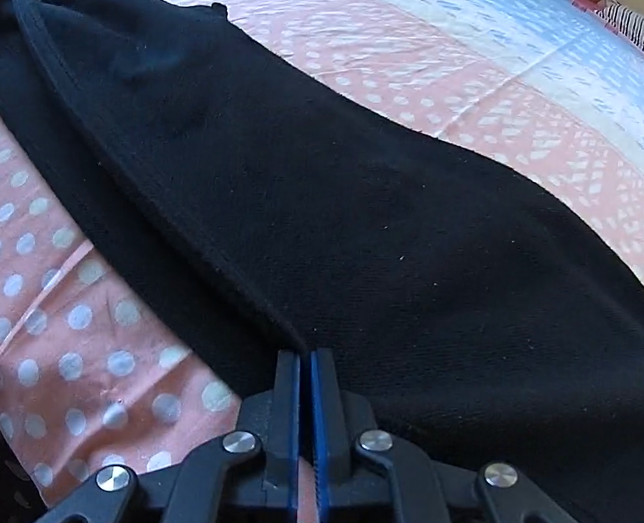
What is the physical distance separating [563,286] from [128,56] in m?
0.269

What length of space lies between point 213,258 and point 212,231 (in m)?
0.015

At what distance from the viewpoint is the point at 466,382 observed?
13.1 centimetres

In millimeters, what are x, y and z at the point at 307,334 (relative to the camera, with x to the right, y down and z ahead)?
(-5, 25, 136)

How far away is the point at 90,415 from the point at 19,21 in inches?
11.94

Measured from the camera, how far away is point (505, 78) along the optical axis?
0.320m

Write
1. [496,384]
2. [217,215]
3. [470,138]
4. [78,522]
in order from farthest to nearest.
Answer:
[470,138], [217,215], [496,384], [78,522]

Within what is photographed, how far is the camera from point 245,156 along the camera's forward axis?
0.176m

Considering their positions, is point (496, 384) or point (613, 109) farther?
point (613, 109)

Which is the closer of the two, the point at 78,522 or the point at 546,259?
the point at 78,522

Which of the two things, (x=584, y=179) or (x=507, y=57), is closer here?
(x=584, y=179)

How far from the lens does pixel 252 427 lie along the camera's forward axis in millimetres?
85

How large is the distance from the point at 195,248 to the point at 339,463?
0.099 metres

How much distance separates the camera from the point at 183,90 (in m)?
0.194

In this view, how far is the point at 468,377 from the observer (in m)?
0.133

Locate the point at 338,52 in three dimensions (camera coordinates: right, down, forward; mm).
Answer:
(14, -157, 276)

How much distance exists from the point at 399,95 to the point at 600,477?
0.250m

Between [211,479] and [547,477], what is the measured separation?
0.127 metres

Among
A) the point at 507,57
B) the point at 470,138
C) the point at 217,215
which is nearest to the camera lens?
the point at 217,215

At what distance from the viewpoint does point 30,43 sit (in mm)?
198

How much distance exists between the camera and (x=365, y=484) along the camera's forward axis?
6.8 cm

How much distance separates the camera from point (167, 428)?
0.116 meters

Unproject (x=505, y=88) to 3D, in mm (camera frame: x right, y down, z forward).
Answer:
(162, -149, 305)
